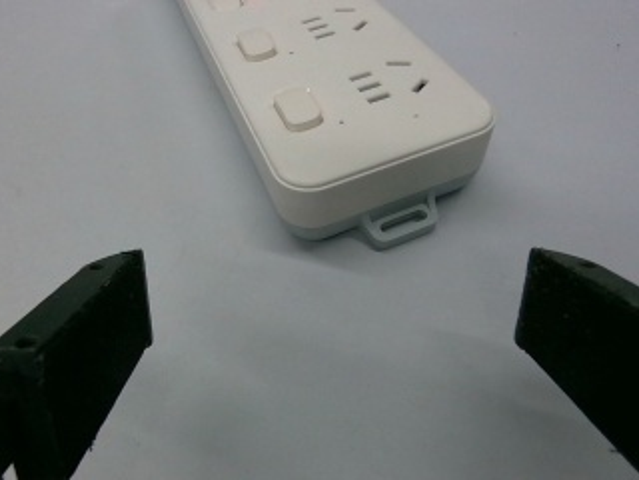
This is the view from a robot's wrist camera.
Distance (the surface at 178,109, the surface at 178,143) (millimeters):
22
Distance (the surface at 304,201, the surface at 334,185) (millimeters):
10
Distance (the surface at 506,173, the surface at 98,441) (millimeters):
151
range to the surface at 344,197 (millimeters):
124
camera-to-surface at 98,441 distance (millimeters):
108
